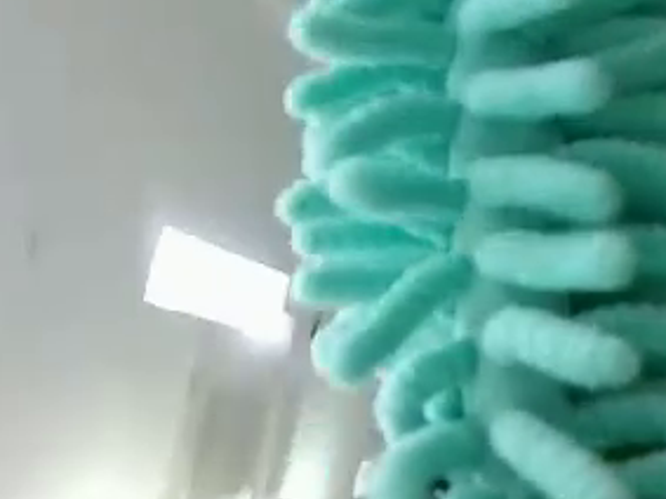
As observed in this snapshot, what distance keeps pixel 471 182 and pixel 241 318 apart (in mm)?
3092

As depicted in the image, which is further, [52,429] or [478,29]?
[52,429]

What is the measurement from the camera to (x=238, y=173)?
9.515ft

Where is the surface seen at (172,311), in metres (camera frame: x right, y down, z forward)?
(-0.525, 0.207, 2.735)

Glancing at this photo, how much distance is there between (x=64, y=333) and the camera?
7.355ft

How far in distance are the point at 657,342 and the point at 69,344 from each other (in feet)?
7.641

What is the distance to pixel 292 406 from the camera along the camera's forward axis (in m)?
3.681

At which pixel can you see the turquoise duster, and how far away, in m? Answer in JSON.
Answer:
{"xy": [516, 118], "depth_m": 0.103}

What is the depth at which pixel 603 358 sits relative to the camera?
9.3 cm

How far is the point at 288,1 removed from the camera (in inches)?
112.84

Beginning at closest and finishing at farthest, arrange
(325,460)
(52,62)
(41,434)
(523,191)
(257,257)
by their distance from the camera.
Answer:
(523,191) → (52,62) → (41,434) → (257,257) → (325,460)

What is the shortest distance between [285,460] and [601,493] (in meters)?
3.663

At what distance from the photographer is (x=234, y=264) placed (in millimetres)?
3015

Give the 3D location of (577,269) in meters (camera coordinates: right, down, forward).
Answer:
(0.029, 0.003, 0.097)

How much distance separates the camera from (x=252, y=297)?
3.217m

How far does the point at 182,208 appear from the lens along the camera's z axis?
264.8 centimetres

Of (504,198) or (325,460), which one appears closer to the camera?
(504,198)

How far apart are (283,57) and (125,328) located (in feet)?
3.645
